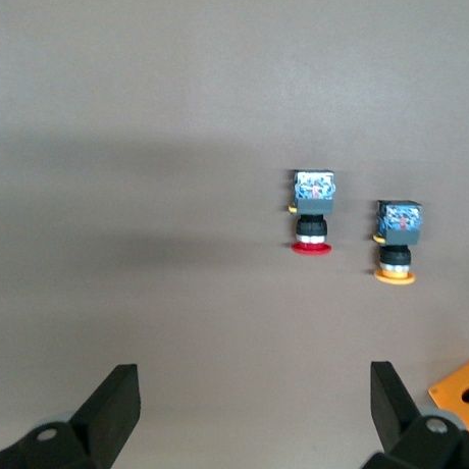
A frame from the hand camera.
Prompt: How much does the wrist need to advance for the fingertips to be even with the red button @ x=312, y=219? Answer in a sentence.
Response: The red button @ x=312, y=219 is 19.8 centimeters ahead.

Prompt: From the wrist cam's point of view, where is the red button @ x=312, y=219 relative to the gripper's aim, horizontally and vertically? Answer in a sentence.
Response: Move the gripper 4.1 centimeters to the right and 4.3 centimeters up.

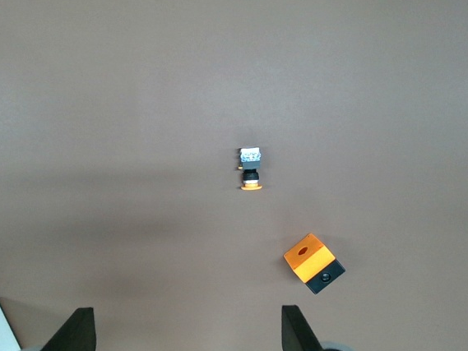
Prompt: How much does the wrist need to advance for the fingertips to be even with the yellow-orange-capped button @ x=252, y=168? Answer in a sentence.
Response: The yellow-orange-capped button @ x=252, y=168 is 41.2 centimeters ahead.

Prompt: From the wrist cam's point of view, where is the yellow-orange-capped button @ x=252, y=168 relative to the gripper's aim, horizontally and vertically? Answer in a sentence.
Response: Move the gripper 9.1 centimeters to the right and 6.2 centimeters up.

